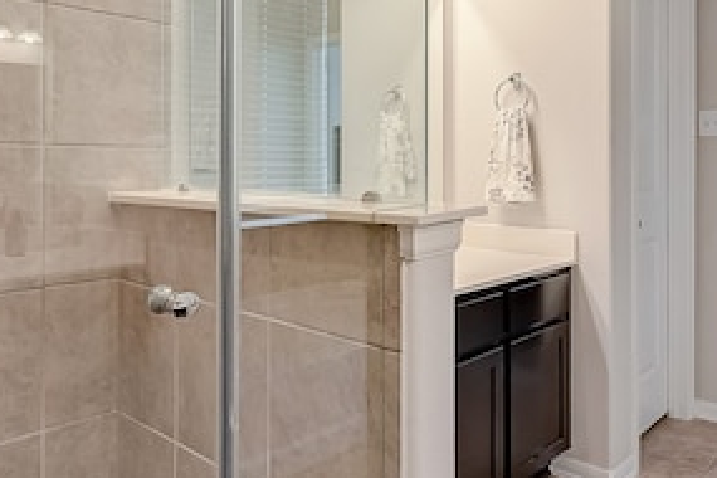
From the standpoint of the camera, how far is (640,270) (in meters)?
2.79

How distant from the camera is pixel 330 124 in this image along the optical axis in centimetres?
147

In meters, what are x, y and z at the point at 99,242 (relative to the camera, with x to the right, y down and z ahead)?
(-0.61, 0.00, 1.57)

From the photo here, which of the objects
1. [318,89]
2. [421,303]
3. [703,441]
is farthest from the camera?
[703,441]

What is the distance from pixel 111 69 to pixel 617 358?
2008mm

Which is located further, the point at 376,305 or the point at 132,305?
the point at 132,305

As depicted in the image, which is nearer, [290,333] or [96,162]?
[290,333]

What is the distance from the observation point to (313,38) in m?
1.47

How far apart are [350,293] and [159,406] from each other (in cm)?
59

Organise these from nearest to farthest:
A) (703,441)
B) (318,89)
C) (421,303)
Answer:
(421,303) < (318,89) < (703,441)

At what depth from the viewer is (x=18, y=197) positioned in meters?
1.46

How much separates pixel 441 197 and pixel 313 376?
161 cm

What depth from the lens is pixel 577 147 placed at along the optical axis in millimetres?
2444

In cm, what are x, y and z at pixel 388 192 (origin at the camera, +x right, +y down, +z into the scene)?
(7, -11, 139)

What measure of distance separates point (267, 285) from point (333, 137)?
0.37 meters

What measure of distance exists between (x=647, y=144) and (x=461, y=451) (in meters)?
1.62

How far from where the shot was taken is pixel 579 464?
2567mm

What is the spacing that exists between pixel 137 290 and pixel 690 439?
2499mm

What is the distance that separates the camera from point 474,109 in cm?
274

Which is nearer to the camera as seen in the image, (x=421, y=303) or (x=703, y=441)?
(x=421, y=303)

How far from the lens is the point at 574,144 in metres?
2.45

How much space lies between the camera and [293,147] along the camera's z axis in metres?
1.42

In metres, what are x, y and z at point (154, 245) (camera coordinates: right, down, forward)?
(-0.47, 0.00, 1.52)
